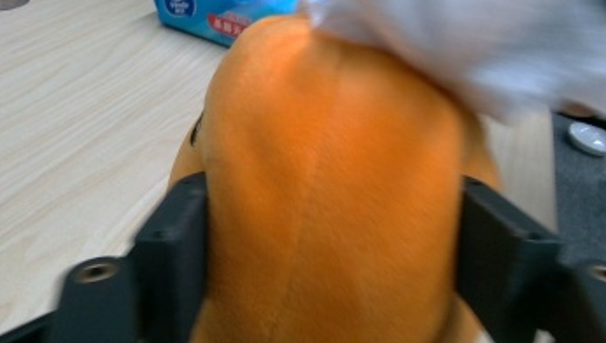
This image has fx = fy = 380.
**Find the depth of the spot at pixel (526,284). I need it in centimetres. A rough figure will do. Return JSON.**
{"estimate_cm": 7}

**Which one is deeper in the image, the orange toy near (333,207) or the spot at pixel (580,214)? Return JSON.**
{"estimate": "spot at pixel (580,214)"}

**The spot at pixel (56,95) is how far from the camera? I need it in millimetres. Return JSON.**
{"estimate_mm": 272}

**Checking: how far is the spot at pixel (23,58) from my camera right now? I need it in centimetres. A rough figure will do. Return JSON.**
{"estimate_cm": 30}

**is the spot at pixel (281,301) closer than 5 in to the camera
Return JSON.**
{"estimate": true}

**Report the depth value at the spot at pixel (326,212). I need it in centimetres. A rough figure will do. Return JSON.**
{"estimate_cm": 8}

